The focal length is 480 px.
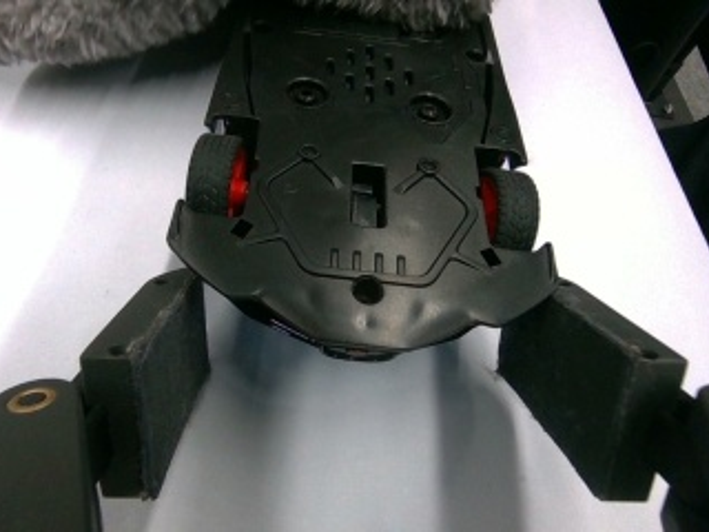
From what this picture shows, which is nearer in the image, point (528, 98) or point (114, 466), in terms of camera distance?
point (114, 466)

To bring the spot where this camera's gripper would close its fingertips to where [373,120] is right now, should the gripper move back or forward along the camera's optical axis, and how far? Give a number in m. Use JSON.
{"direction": "back", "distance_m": 0.025}

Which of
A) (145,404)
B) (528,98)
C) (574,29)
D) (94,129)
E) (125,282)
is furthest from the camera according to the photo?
(574,29)

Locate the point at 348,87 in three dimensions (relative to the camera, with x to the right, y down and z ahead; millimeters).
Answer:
(-1, -35, 94)

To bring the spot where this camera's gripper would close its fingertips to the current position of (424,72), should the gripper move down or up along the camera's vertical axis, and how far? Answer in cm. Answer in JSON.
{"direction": "up", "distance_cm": 4.6}

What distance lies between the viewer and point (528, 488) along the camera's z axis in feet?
0.340

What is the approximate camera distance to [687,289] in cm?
13.9

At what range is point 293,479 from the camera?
96 millimetres

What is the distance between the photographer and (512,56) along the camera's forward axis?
0.609 ft

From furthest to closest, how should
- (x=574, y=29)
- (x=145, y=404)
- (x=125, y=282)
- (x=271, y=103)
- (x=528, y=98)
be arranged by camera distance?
(x=574, y=29) > (x=528, y=98) > (x=125, y=282) > (x=271, y=103) > (x=145, y=404)

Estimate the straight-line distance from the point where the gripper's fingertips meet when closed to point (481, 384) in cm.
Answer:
3.6

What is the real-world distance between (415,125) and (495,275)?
0.105 ft

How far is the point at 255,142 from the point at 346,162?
0.019 meters

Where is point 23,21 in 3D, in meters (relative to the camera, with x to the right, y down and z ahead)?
(-0.092, -0.068, 0.125)

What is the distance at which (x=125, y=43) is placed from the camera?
0.427ft

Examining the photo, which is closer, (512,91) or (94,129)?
(94,129)

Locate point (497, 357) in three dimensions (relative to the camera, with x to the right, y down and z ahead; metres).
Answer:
(0.034, 0.022, 0.118)

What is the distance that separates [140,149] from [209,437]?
0.085m

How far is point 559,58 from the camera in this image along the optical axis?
0.622 feet

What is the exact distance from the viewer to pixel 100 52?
13.1cm

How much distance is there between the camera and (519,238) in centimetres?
8.4

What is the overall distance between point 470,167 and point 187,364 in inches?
2.33

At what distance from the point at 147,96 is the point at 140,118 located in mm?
10

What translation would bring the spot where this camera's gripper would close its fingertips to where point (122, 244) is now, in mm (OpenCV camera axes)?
(-58, -13, 3)

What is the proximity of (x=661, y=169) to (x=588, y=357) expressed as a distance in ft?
0.393

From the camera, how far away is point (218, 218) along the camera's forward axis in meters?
0.076

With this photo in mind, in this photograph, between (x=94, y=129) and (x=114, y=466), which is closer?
(x=114, y=466)
